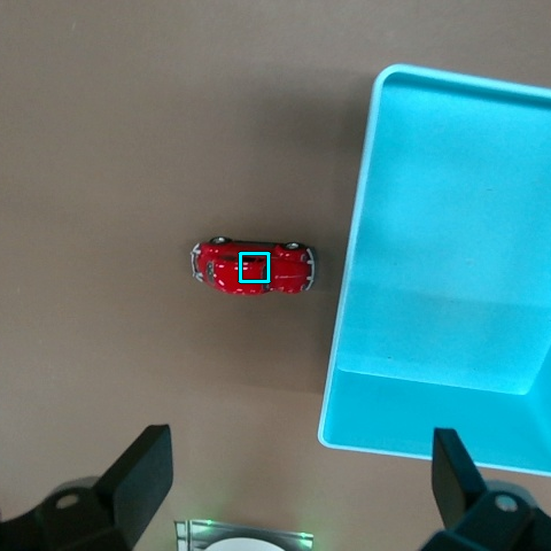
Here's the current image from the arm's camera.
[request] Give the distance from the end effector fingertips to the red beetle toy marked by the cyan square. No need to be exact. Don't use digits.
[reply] Ten inches.
